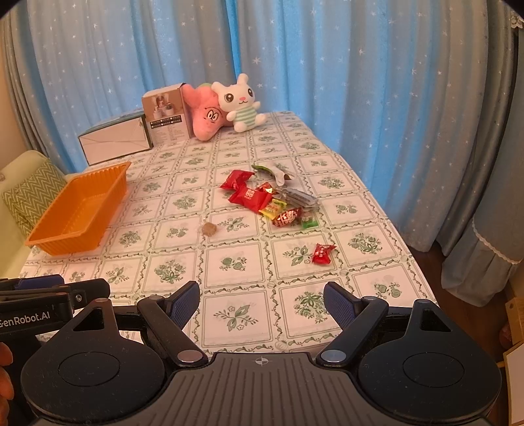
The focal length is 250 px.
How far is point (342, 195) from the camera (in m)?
0.456
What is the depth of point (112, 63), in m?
0.791
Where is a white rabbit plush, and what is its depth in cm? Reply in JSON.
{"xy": [235, 98], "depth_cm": 67.8}
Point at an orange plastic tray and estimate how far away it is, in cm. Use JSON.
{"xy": [73, 225], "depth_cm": 48.0}
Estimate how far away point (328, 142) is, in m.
1.027
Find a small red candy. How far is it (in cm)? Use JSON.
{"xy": [321, 256], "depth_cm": 33.6}
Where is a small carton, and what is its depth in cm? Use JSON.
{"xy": [168, 119], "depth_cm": 70.9}
